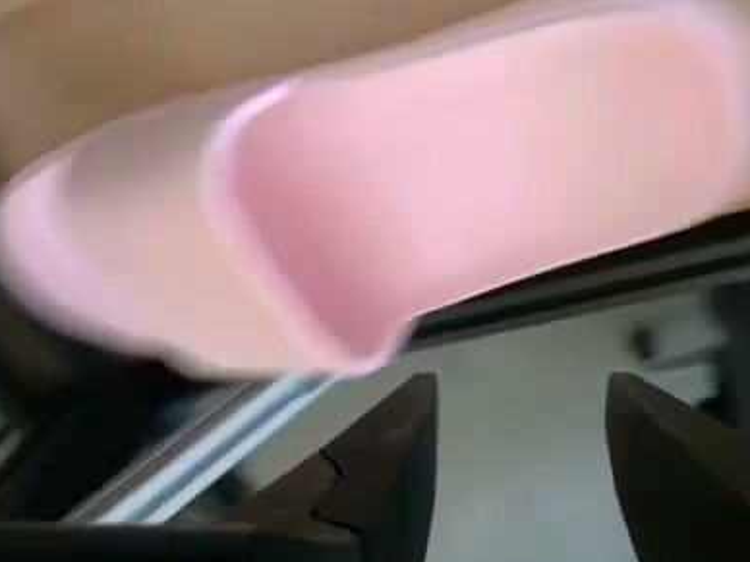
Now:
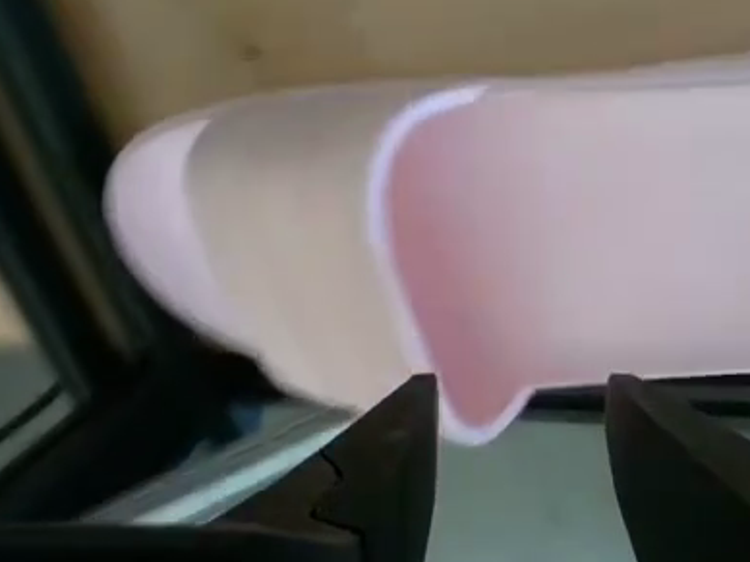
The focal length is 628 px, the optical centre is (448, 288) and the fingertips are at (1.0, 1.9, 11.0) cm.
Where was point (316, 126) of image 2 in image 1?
[160, 141]
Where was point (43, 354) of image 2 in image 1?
out of view
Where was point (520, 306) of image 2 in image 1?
[372, 255]
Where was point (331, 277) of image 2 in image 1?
[202, 268]
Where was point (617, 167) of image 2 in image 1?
[415, 122]
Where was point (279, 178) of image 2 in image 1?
[139, 193]
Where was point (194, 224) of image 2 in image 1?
[79, 254]
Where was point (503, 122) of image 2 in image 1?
[312, 110]
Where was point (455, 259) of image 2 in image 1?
[309, 229]
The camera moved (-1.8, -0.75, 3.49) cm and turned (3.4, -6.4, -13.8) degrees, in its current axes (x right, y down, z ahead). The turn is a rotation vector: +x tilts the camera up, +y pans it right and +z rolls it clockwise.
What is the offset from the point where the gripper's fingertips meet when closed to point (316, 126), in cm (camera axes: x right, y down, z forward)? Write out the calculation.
In image 1: (160, 141)
Lens distortion: small
Without the rotation = (160, 141) rotated by (-3.4, 6.4, 13.8) degrees = (280, 132)
Shift in x = 280 - 316 = -36 px
Pixels from centre = 280 - 448 = -168 px
Depth = (focal length * move right - pixels from centre * move ahead) / shift = (628 * (-1.8) - (-168) * 3.49) / (-36) = (-1130.4 - (-586.32)) / (-36) = -544.08 / (-36) = 15.1 cm
Right of the camera = (x - centre x) * depth / focal length = (316 - 448) * 15.1 / 628 = -3.2 cm
Down from the camera = (y - centre y) * depth / focal length = (126 - 288) * 15.1 / 628 = -3.9 cm
Offset = (right, down, depth) - fingertips = (-3.2, -3.9, 15.1) - (1.0, 1.9, 11.0) = (-4.2, -5.8, 4.1) cm
Is that point where the fingertips would close? no
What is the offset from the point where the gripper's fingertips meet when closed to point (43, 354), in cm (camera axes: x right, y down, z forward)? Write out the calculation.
In image 1: out of view, so can't triangulate
Depth by eye ~ 26.7 cm
Right of the camera ~ -17.4 cm
Down from the camera ~ 2.8 cm
Offset = (right, down, depth) - fingertips = (-17.4, 2.8, 26.7) - (1.0, 1.9, 11.0) = (-18.4, 0.9, 15.7) cm
Is that point where the fingertips would close? no
